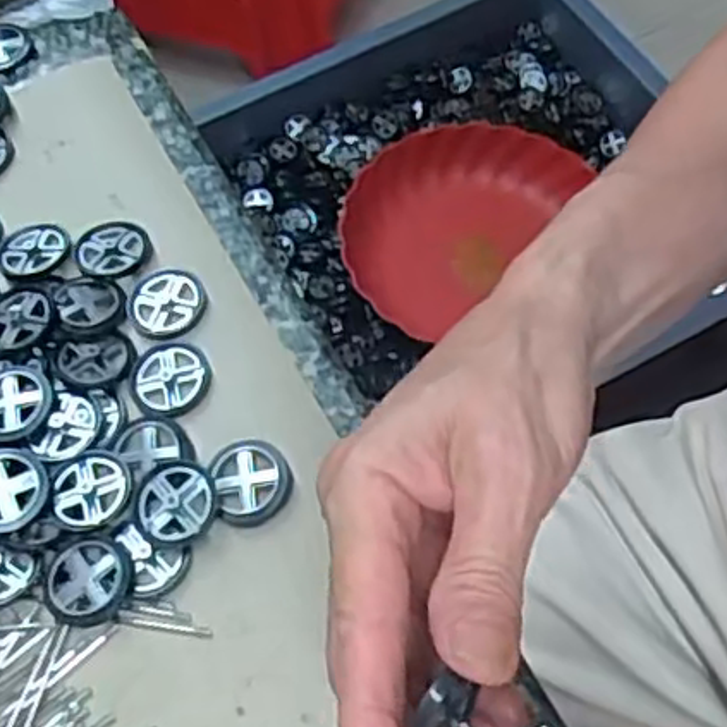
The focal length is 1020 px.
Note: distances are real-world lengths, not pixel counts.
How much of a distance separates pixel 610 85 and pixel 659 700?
62.9 cm

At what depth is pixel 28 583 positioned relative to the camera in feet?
1.072

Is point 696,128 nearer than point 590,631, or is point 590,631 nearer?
point 696,128

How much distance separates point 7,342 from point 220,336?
0.073 m

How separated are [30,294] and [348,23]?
123.4 cm

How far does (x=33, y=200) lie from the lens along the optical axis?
40.5 cm

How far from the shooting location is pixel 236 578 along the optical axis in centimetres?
32.4

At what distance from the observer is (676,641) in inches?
19.09

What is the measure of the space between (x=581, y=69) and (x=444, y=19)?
13.9 centimetres

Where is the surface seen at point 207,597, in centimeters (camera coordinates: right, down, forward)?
(-4.8, 7.2, 32.2)

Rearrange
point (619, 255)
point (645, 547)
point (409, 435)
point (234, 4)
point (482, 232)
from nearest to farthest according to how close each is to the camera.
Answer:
1. point (409, 435)
2. point (619, 255)
3. point (645, 547)
4. point (482, 232)
5. point (234, 4)

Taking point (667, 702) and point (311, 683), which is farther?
point (667, 702)

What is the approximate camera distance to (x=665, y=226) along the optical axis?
320 millimetres

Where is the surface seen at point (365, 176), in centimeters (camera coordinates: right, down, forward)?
(0.2, -16.5, 89.4)

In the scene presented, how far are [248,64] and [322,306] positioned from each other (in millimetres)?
652

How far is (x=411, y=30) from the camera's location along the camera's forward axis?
3.094ft

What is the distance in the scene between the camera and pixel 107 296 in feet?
1.229

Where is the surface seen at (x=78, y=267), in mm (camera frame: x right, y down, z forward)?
(-105, -36, 380)

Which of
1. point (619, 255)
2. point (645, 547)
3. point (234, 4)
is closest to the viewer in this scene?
point (619, 255)

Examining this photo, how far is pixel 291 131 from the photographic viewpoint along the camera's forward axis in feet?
3.058

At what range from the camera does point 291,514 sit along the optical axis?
1.081 ft

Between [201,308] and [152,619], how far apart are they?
111 millimetres
